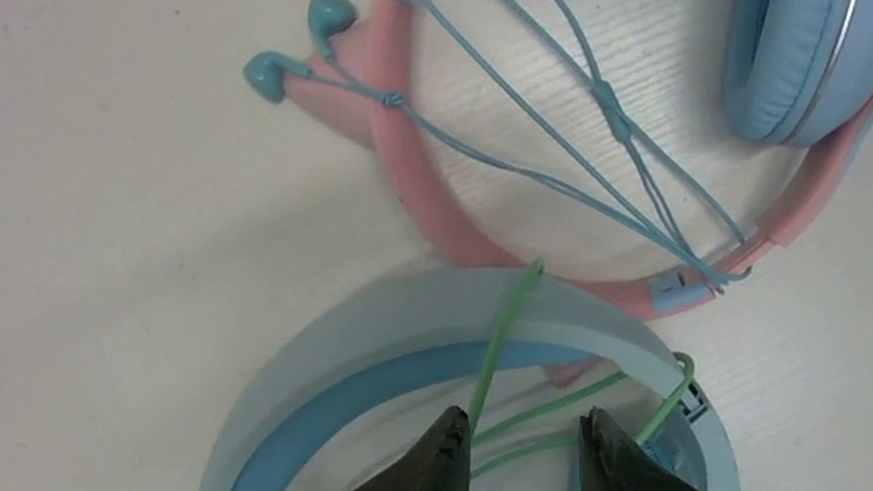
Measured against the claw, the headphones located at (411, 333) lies left.
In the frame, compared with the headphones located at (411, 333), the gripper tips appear lower.
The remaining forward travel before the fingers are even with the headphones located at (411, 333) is 36 millimetres.
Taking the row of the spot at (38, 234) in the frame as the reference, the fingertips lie below it.
